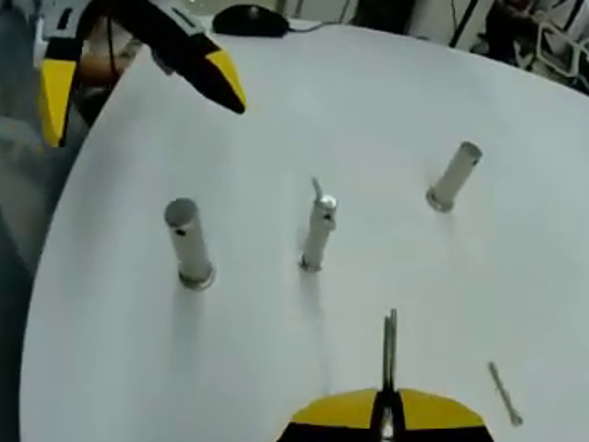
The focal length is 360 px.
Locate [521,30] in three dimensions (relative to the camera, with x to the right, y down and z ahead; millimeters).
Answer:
(1331, -1239, 1668)

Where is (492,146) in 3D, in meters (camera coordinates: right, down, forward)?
(0.229, -0.092, 0.366)

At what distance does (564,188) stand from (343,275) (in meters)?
0.322

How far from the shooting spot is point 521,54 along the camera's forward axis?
5.983 ft

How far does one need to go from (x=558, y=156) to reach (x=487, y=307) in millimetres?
303

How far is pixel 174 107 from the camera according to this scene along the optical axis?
0.335 meters

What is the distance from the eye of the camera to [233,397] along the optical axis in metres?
0.187

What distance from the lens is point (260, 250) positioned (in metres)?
0.249

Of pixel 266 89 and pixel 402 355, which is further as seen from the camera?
pixel 266 89

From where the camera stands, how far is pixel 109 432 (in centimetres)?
16.2

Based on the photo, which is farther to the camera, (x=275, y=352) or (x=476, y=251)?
(x=476, y=251)

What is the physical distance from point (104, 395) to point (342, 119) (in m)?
0.317

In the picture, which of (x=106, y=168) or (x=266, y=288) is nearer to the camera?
(x=266, y=288)

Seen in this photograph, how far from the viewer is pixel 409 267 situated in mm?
253

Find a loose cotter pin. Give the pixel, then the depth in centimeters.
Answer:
(504, 397), 19.2 centimeters

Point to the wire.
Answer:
[389,345]

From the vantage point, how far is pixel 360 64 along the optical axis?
434 millimetres

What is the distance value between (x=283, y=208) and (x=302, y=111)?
129mm

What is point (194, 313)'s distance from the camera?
21.6cm
